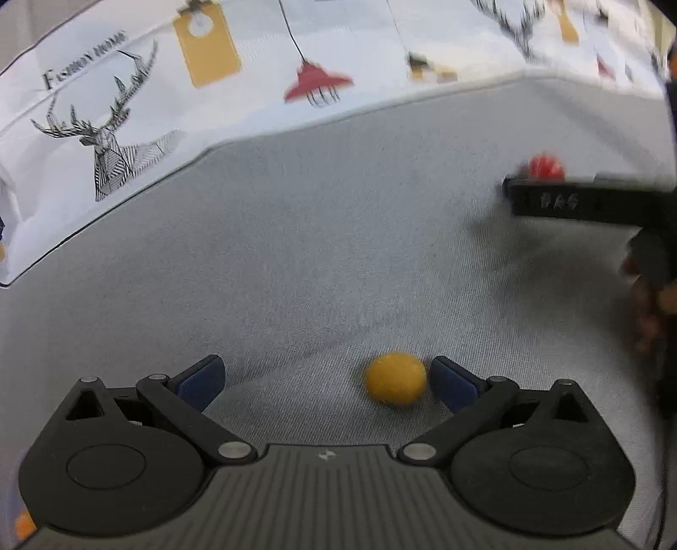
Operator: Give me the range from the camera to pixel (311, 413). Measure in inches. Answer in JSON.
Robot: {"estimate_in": 5.5}
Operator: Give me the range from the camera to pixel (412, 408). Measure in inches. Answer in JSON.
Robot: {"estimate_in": 5.3}
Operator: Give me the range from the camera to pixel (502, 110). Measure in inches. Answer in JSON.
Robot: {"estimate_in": 10.0}
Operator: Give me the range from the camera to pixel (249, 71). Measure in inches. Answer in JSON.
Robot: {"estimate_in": 11.4}
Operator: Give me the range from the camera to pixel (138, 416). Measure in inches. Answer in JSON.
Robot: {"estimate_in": 3.2}
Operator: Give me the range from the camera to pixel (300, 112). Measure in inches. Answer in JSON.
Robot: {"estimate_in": 11.0}
